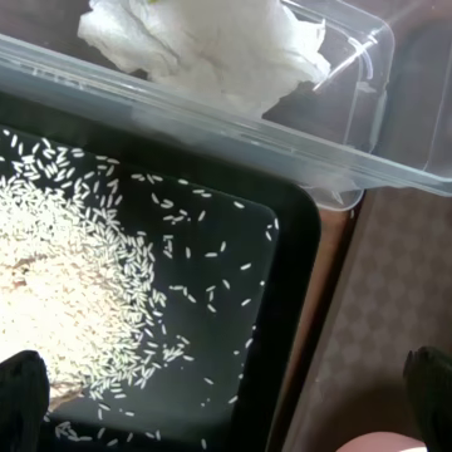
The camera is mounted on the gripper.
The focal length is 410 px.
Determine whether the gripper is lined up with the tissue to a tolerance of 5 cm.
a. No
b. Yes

a

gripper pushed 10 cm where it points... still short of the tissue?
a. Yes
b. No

a

